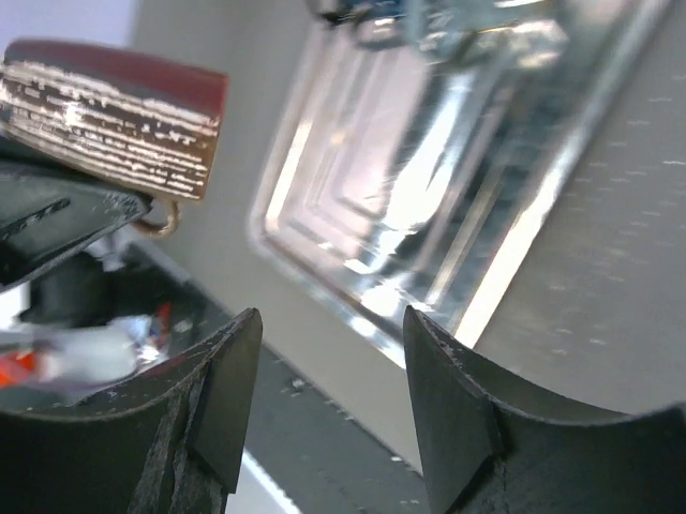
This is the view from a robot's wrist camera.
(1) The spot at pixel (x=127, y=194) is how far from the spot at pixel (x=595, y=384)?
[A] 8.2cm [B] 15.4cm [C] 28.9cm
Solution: C
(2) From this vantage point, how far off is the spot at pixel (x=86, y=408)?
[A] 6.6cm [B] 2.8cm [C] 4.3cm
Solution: A
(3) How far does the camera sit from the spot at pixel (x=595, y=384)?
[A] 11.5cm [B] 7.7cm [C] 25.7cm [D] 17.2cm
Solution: C
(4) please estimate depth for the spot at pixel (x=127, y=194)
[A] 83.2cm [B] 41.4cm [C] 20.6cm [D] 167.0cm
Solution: C
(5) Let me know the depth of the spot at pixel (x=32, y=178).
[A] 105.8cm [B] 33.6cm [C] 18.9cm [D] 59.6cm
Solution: C
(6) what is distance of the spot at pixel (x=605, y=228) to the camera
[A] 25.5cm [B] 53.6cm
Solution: A
